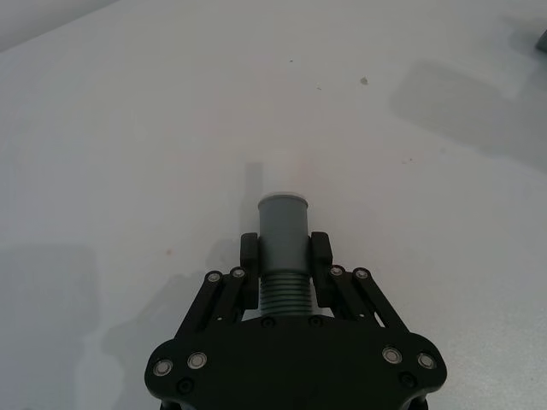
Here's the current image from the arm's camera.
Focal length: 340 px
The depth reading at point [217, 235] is 8 inches.
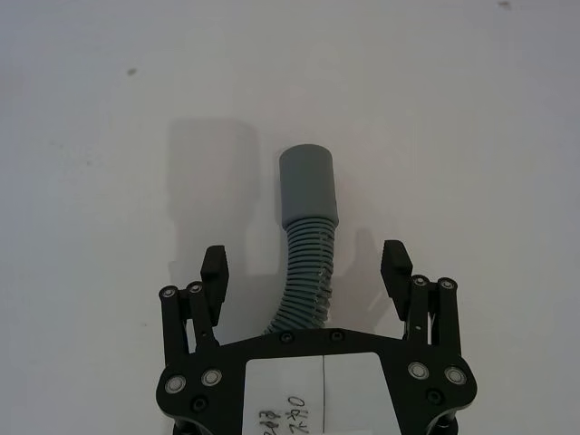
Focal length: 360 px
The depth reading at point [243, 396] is 4 inches.
